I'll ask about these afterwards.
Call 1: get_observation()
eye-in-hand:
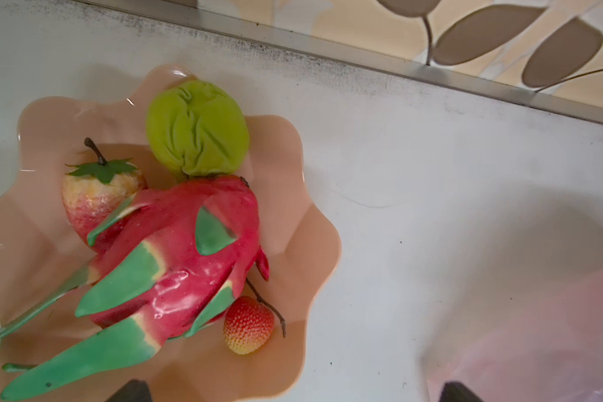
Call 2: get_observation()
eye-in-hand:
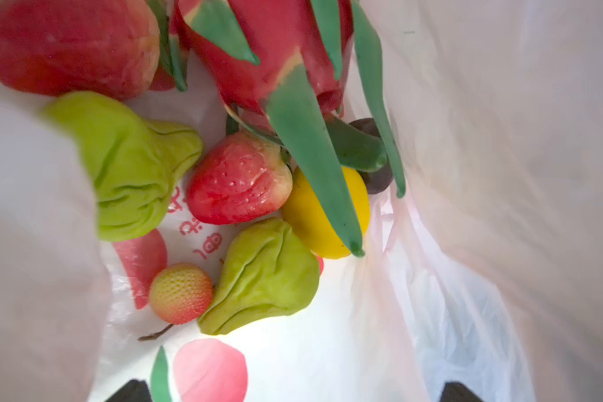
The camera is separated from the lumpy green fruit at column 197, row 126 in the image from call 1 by 19.1 centimetres.
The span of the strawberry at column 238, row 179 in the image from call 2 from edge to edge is 7.0 centimetres.
